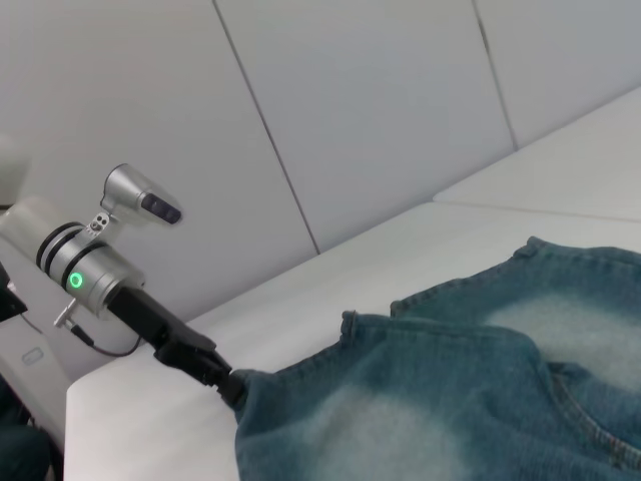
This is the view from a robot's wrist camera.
Measured in 3D, the distance from the surface at 308,229 to the surface at 94,382 is 14.4 in.
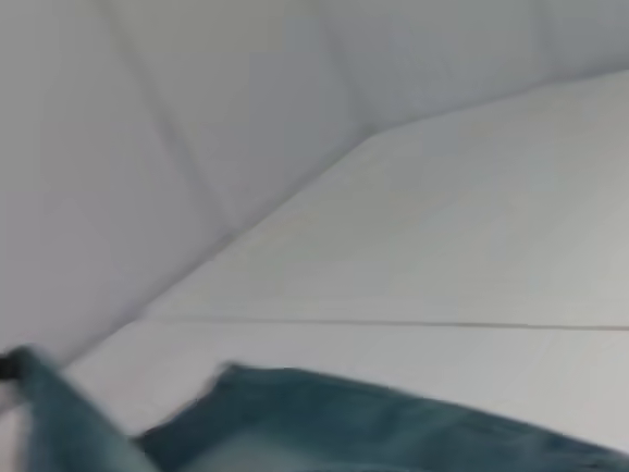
Measured in 3D, the distance from the surface at 103,22 to the surface at 354,2 is 15.3 in.
